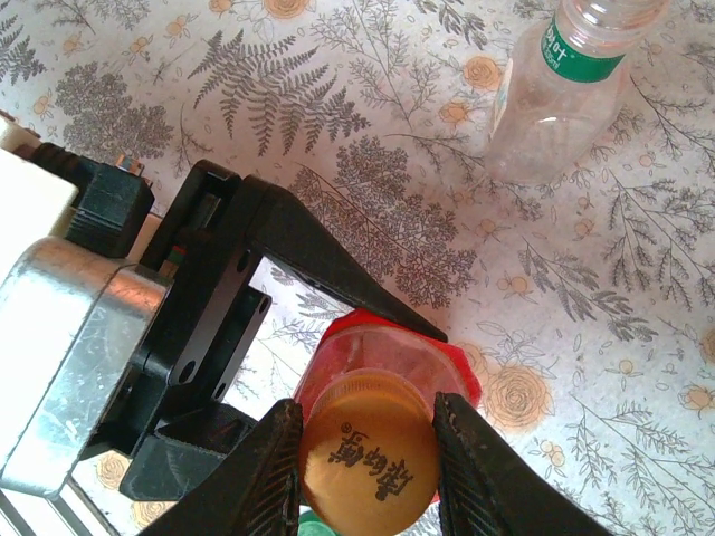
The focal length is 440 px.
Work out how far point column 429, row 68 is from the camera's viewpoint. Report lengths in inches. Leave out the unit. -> 13.4
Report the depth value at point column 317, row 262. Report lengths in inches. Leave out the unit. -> 5.5
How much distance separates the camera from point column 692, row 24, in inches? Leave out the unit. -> 12.8
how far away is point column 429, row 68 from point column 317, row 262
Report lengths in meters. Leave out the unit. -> 0.262
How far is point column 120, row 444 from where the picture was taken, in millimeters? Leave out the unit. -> 144
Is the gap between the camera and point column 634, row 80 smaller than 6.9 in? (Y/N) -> N
